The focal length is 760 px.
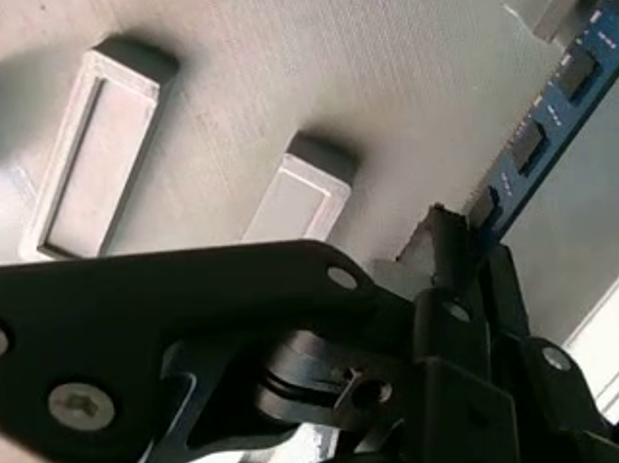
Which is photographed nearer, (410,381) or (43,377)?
(43,377)

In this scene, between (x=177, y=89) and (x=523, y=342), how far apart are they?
0.104 meters

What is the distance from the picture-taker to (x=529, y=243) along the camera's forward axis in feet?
0.628

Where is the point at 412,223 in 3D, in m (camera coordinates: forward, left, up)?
(0.193, -0.026, 0.002)

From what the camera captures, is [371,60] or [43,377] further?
[371,60]

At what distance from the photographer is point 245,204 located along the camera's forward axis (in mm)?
196

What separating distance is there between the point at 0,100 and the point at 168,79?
0.044 m

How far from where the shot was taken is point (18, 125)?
19.7cm

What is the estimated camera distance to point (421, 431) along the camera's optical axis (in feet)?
0.283

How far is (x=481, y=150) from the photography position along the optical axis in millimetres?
183

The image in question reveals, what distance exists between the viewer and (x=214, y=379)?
10.4 cm

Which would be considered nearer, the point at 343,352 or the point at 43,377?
the point at 43,377

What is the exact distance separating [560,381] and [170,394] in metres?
0.062

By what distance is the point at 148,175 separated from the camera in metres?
0.197

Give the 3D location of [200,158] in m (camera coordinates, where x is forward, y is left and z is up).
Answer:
(0.193, 0.026, 0.017)

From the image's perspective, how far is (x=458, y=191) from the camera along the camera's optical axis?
18.8 cm

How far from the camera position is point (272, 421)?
0.114m

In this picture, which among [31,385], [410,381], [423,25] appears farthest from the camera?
[423,25]

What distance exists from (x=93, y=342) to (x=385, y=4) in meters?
0.114

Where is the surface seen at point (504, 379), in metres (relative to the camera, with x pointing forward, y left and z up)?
(0.122, -0.032, -0.024)

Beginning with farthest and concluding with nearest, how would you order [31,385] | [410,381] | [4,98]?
[4,98] → [410,381] → [31,385]

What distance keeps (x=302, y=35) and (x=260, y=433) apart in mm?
99
